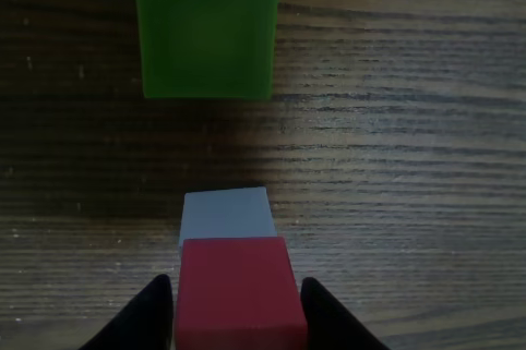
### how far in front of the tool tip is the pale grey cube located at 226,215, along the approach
Roughly 1.5 centimetres

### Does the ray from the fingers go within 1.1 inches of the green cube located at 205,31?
Nope

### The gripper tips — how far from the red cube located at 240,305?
Roughly 2.6 centimetres

